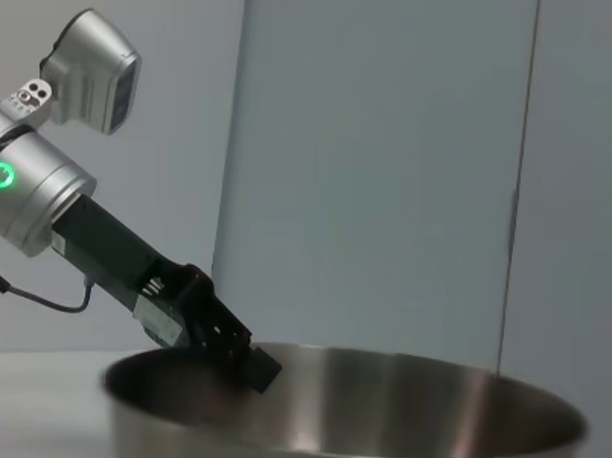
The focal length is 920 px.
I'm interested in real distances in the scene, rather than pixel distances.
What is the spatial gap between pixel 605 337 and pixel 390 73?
1.049 ft

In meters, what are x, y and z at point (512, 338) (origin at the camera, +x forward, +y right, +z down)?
(0.718, 0.160, 0.085)

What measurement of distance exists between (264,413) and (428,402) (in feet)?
0.316

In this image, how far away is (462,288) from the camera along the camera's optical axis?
0.762 meters

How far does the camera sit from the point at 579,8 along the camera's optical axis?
2.251 ft

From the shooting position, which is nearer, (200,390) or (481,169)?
(200,390)

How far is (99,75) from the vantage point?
573mm

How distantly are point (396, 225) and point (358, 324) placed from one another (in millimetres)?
103

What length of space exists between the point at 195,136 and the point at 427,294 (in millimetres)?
342

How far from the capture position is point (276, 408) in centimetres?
54.4

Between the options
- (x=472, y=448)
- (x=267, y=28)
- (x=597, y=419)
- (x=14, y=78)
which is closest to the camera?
(x=472, y=448)

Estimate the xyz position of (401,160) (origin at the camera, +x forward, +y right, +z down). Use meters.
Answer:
(0.829, 0.086, -0.062)

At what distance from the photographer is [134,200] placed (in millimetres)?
957

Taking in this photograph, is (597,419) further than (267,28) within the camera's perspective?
No

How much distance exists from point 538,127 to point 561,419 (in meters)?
0.305

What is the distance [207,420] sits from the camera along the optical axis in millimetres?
516

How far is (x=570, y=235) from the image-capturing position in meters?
0.681

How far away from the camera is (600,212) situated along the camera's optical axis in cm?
66.2

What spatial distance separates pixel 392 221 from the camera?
2.734 feet

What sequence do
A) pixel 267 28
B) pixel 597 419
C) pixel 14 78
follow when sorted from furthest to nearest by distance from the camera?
1. pixel 267 28
2. pixel 14 78
3. pixel 597 419

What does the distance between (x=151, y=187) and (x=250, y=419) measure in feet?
1.574

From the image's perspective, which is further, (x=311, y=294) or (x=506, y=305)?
(x=311, y=294)

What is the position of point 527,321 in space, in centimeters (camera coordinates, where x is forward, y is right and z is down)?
(70.7, 16.9, 7.1)
